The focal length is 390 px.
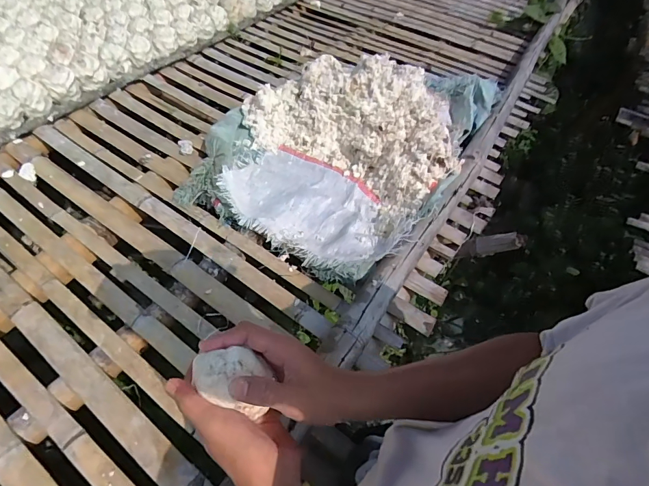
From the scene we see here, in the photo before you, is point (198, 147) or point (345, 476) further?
point (198, 147)

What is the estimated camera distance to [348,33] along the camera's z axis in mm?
1520

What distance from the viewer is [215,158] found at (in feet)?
2.81

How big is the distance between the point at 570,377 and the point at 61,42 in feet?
4.55

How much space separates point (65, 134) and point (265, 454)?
992 mm

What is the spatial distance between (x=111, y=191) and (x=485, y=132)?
3.014 ft

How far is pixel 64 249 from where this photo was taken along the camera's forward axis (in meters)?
0.73

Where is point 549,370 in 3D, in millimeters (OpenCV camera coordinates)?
(135, 77, 244)

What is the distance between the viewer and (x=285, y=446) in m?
0.35

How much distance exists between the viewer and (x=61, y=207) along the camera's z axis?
80.7 centimetres

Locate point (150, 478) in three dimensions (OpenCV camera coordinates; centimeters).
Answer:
(-24.0, 32.4, 51.7)

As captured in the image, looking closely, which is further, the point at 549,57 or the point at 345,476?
the point at 549,57

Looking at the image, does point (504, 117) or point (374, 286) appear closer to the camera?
point (374, 286)

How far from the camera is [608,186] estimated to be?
2.06 meters

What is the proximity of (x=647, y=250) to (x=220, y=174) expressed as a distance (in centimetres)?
106.7

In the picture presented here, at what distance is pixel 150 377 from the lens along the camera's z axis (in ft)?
1.96

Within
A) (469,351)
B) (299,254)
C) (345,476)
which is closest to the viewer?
(469,351)

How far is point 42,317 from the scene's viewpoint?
64.0 cm

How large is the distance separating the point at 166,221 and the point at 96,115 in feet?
1.55

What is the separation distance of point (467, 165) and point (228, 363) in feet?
2.49

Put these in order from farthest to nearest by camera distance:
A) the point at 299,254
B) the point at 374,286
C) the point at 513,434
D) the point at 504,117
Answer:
the point at 504,117, the point at 299,254, the point at 374,286, the point at 513,434

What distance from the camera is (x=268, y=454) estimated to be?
0.33 m

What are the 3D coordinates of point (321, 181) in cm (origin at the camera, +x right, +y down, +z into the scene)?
(-1.0, -14.7, 92.6)
